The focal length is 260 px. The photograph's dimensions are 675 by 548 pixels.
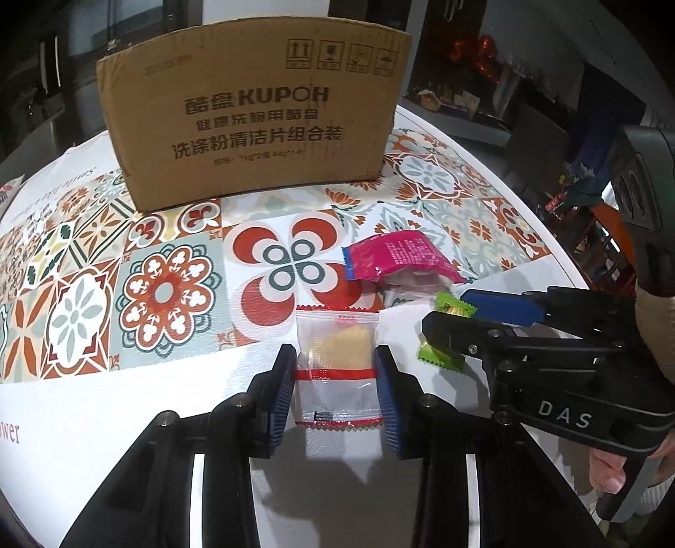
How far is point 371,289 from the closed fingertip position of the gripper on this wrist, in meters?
0.055

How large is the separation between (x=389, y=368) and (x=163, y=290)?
148 millimetres

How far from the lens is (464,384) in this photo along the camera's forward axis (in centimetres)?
13.6

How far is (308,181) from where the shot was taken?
8.67 inches

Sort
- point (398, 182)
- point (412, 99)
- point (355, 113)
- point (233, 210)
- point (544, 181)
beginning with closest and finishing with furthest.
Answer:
point (355, 113)
point (233, 210)
point (398, 182)
point (544, 181)
point (412, 99)

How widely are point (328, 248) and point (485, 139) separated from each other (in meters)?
2.923

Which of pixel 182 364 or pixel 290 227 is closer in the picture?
pixel 182 364

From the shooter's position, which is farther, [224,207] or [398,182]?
[398,182]

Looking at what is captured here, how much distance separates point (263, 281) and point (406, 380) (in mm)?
108

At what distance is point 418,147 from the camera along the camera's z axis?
32.1 centimetres

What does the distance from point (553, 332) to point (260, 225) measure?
265mm

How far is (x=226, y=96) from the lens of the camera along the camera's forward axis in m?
0.130

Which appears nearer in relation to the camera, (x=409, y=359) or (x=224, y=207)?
(x=409, y=359)

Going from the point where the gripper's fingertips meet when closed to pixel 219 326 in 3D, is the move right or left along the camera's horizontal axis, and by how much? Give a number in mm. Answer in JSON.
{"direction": "left", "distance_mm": 67}

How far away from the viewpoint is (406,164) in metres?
0.280

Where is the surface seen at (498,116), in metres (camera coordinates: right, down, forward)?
(1.981, -2.057, 2.154)

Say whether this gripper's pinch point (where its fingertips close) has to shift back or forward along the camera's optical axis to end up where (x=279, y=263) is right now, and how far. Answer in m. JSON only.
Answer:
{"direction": "forward", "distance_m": 0.041}

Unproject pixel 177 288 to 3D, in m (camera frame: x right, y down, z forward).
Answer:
(-0.104, 0.001, 0.150)

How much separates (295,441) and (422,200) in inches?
9.12

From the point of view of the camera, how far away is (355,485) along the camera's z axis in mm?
100

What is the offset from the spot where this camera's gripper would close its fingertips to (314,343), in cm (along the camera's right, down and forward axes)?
(-0.9, -0.7, -0.7)

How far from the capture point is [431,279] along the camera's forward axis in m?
0.150

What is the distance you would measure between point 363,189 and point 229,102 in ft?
0.471

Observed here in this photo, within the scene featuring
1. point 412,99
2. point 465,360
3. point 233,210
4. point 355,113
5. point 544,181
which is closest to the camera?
point 465,360

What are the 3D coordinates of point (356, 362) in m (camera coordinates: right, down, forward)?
(0.010, 0.036, 0.120)

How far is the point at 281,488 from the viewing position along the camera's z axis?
0.096 meters

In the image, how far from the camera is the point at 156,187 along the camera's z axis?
16.8 centimetres
